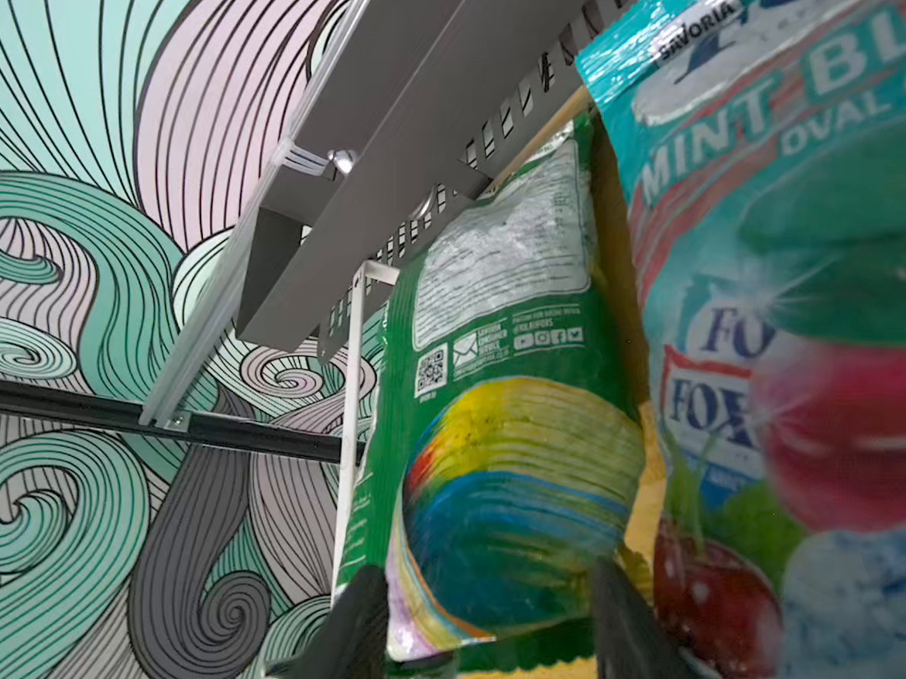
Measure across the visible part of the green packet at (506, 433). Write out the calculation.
True size ≈ 13.6 cm
Opposite edges: (463, 670), (562, 129)
Size in the image = sqrt((562 - 463)^2 + (670 - 129)^2) = 550 px
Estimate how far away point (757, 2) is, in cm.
10.5
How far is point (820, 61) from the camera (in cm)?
8.5
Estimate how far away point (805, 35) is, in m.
0.089
